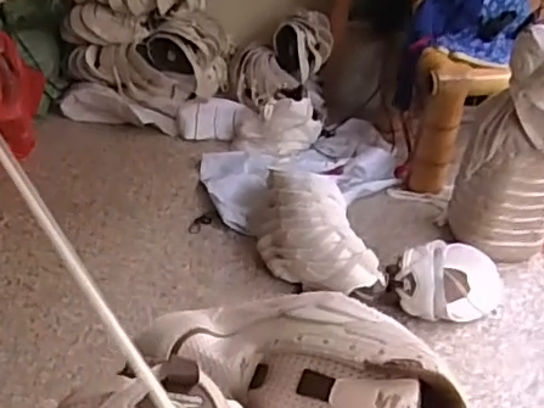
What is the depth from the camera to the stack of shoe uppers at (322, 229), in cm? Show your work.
Edge pixels: (319, 173), (319, 290)
Real size across the line of sight ≈ 23.2 cm
Apparent size = 290 - 173 = 117 px
Focal length ≈ 690 px
Depth = focal length * real size / apparent size = 690 * 23.2 / 117 = 136.8 cm
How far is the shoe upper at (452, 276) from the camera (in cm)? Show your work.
Edge pixels: (389, 282), (503, 282)
Real size across the line of sight ≈ 21.4 cm
Apparent size = 503 - 389 = 114 px
Depth = focal length * real size / apparent size = 690 * 21.4 / 114 = 129.5 cm
